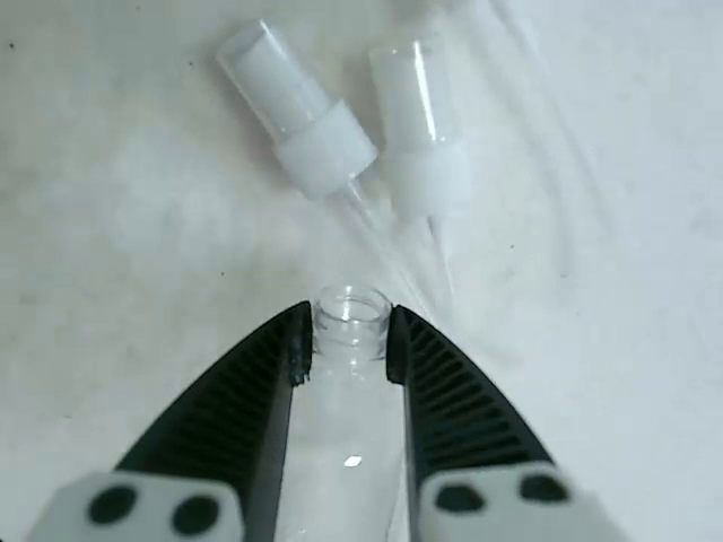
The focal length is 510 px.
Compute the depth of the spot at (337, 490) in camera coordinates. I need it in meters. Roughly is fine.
roughly 0.20 m
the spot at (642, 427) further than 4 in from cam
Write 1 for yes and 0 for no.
1
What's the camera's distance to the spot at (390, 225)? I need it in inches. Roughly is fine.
roughly 6 in
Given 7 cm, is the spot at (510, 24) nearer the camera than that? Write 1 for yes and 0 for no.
0
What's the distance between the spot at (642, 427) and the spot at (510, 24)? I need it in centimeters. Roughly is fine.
roughly 15 cm
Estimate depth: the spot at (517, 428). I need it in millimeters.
roughly 94 mm
